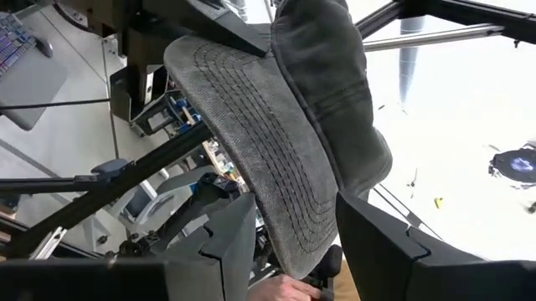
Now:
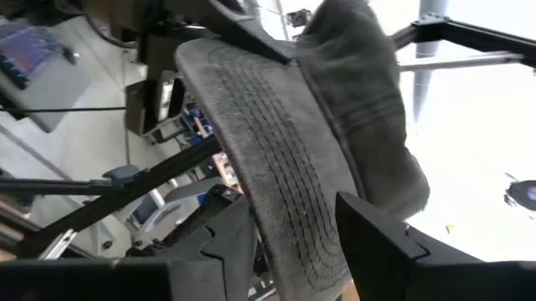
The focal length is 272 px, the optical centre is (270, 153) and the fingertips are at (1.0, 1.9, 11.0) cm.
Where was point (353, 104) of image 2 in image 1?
[324, 92]
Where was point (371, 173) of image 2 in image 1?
[342, 151]
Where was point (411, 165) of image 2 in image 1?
[376, 141]
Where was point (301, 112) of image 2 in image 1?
[280, 104]
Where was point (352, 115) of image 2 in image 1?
[324, 103]
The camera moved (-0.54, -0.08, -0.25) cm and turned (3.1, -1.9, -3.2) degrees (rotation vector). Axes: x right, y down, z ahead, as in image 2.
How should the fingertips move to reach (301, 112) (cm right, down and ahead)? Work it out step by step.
Same point in image 1: (280, 104)
Lens distortion: small
Without the rotation = (280, 104) rotated by (-3.1, 1.9, 3.2) degrees = (291, 120)
Parallax in x = 291 - 301 = -10 px
Pixels from centre = 291 - 270 = 21 px
Depth = (focal length × move right - pixels from centre × move ahead) / parallax = (272 × (-0.54) - 21 × (-0.25)) / (-10) = (-146.88 - (-5.25)) / (-10) = -141.63 / (-10) = 14.2 cm
Right of the camera = (x - centre x) × depth / focal length = (301 - 270) × 14.2 / 272 = 1.6 cm
Down from the camera = (y - centre y) × depth / focal length = (112 - 153) × 14.2 / 272 = -2.1 cm
Offset = (right, down, depth) - fingertips = (1.6, -2.1, 14.2) - (1.0, 1.9, 11.0) = (0.6, -4.0, 3.2) cm
Between the fingers? no
